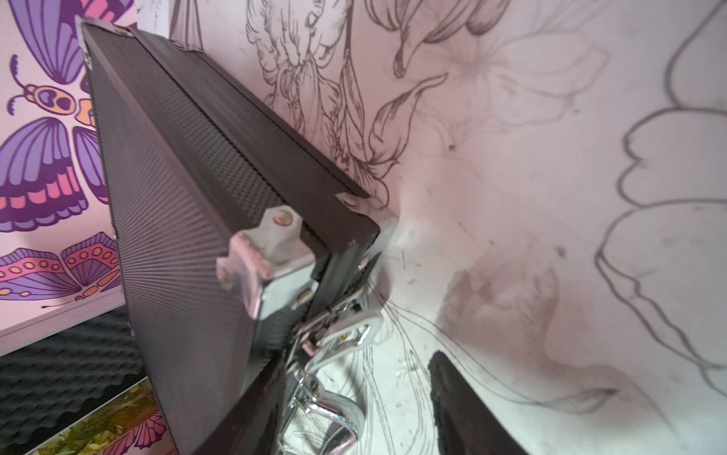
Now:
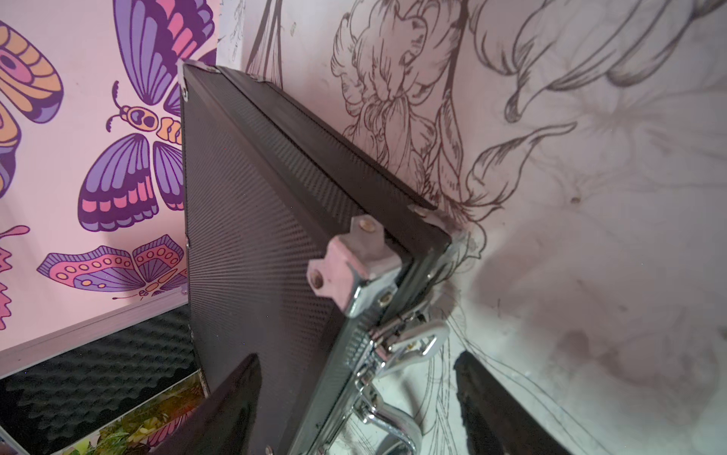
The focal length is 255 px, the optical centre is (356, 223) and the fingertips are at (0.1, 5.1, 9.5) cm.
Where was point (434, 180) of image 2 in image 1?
[343, 143]
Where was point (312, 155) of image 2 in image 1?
[229, 133]
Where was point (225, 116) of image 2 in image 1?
[126, 89]
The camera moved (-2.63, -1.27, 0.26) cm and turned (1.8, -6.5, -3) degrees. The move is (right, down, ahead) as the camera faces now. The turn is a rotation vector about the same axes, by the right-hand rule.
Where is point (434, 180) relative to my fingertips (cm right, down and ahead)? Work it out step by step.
In image 1: (343, 143)
Lens distortion: small
With the camera's turn undone = (343, 143) rotated by (-1.8, 6.5, 3) degrees = (376, 152)
Disparity in x = 376 - 434 = -58 px
Pixels from centre = 376 - 356 = 20 px
Depth = (focal length * move right - pixels from centre * move ahead) / disparity = (255 * (-2.63) - 20 * 0.26) / (-58) = (-670.65 - 5.2) / (-58) = -675.85 / (-58) = 11.7 cm
Right of the camera ≈ 3.6 cm
Down from the camera ≈ -1.8 cm
From the fingertips = (right, down, depth) - fingertips = (3.6, -1.8, 11.7) - (0.1, 5.1, 9.5) = (3.5, -6.9, 2.2) cm
If I closed now, would that point be between the fingertips? no
